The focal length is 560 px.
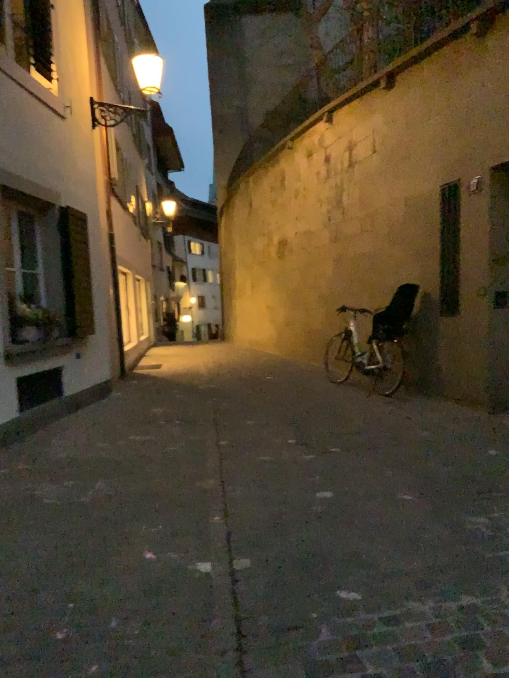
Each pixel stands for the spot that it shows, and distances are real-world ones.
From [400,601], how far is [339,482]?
4.89 ft

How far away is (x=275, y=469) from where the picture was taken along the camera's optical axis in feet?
14.0

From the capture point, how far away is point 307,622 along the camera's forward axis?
7.40 feet

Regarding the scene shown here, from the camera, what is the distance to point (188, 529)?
321 cm

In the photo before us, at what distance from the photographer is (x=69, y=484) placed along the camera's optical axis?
12.8 ft

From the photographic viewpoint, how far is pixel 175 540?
10.1 feet

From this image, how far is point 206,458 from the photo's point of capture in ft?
14.9

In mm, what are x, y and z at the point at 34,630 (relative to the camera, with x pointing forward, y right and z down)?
(2230, -865, 1182)

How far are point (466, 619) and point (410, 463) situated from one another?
6.41 feet

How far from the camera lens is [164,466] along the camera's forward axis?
432cm

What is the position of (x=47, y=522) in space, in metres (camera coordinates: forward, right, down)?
(3.30, -1.20, 1.11)

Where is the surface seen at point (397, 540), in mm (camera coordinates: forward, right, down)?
(2893, 740, 1071)

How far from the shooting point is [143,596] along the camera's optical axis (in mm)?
2510

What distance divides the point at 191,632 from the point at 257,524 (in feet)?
3.52

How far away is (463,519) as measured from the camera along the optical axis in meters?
3.08
